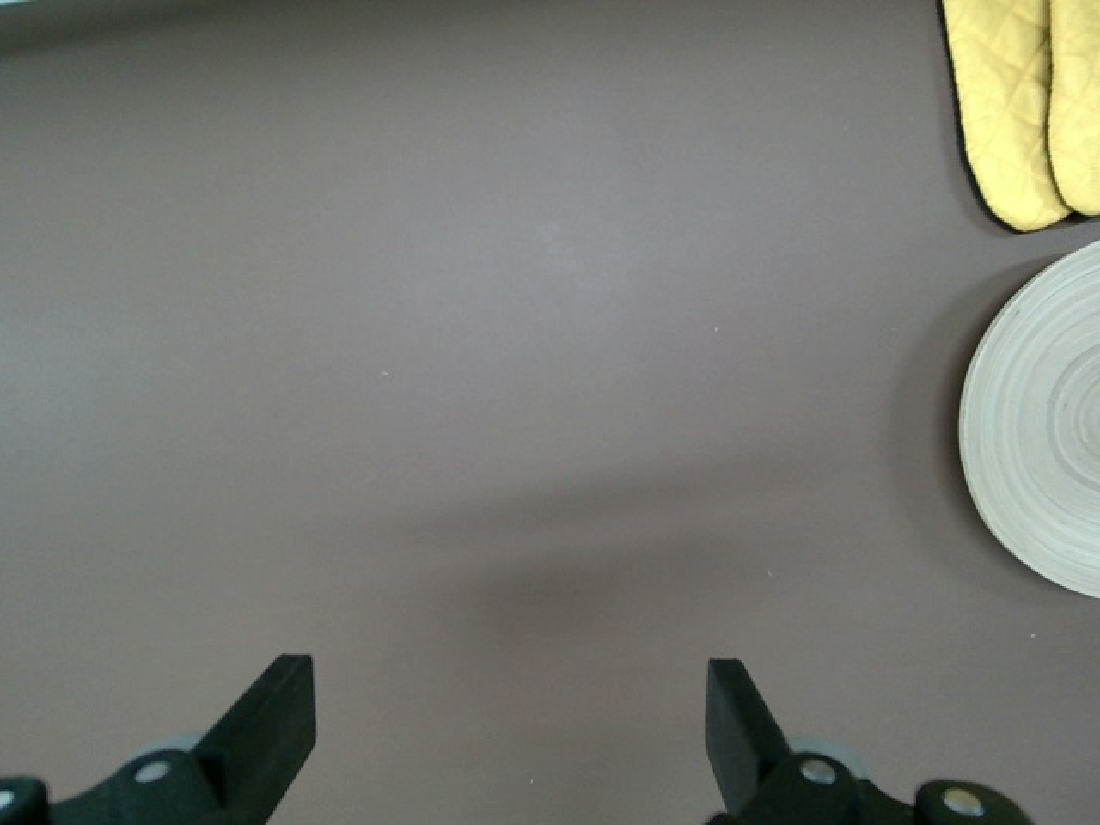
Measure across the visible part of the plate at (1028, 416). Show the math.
Real span ≈ 22.9 cm
Opposite edges: (1029, 282), (1029, 564)
Span in pixels = 564 − 282 = 282 px
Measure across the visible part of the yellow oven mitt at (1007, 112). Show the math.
Real span ≈ 6.5 cm
Opposite edges: (961, 117), (1047, 109)
Span in pixels = √((1047 − 961)² + (117 − 109)²) = 86 px
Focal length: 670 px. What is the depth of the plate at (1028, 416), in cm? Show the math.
Distance from the camera = focal length × real span / span in pixels = 670 × 22.9 / 282 = 54.4 cm
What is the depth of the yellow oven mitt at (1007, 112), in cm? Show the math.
Distance from the camera = focal length × real span / span in pixels = 670 × 6.5 / 86 = 50.6 cm
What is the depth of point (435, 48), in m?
0.536
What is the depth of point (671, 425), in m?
0.561
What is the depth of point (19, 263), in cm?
56.3
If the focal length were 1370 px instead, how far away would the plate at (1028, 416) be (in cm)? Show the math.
Distance from the camera = focal length × real span / span in pixels = 1370 × 22.9 / 282 = 111.3 cm
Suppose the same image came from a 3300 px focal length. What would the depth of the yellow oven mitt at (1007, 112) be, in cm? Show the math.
Distance from the camera = focal length × real span / span in pixels = 3300 × 6.5 / 86 = 249.4 cm
